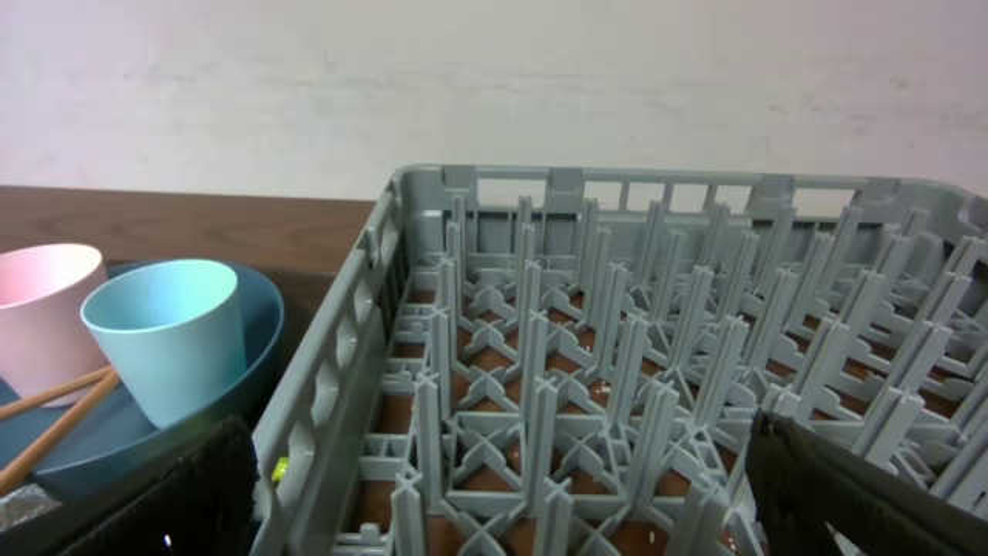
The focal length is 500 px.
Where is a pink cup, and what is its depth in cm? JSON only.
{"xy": [53, 275], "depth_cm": 31.0}
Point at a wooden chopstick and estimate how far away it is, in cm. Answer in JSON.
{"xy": [104, 385], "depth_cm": 28.5}
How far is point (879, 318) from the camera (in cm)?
40.3
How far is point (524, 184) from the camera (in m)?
0.455
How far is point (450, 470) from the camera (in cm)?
26.9
